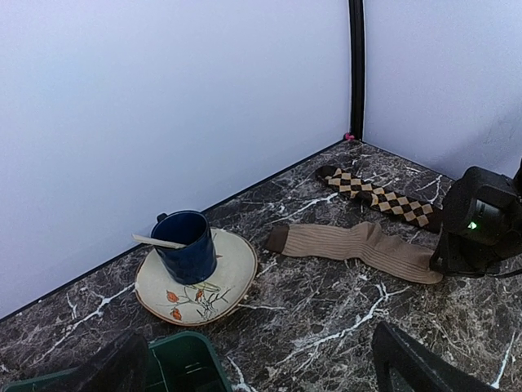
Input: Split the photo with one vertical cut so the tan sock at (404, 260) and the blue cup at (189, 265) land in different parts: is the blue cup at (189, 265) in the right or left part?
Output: left
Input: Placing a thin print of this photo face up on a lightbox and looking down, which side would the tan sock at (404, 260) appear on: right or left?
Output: right
